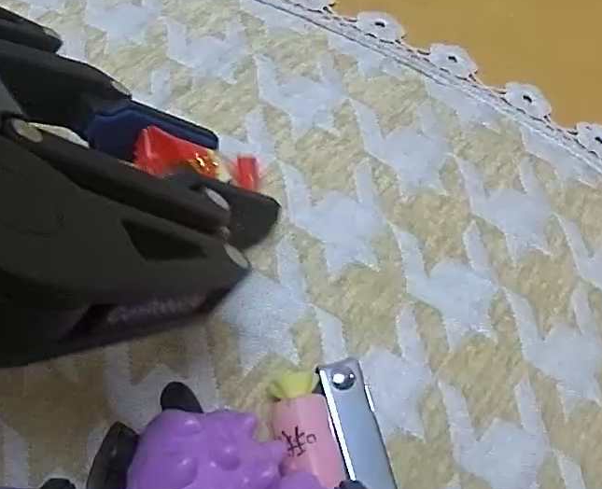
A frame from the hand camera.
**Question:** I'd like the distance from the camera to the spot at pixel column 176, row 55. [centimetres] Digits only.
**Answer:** 27.1

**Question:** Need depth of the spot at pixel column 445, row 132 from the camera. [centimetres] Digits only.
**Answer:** 26.3

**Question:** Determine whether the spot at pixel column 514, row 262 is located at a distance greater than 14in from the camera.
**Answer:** No

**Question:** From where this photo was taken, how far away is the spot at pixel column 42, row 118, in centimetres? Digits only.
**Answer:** 18.0

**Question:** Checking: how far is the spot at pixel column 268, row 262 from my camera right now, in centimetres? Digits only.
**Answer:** 22.3

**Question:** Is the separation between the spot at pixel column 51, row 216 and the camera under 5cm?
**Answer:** No

